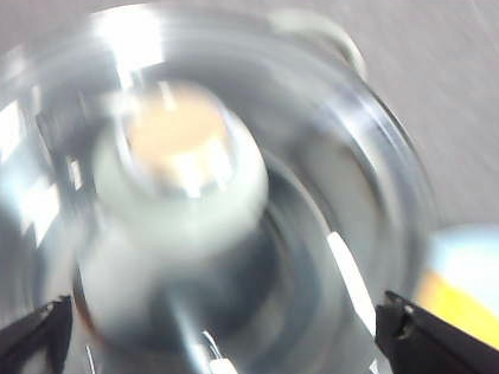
lateral correction for the knob at <176, 172> ... left
the knob at <176, 172> camera distance (inches) ... 7.6
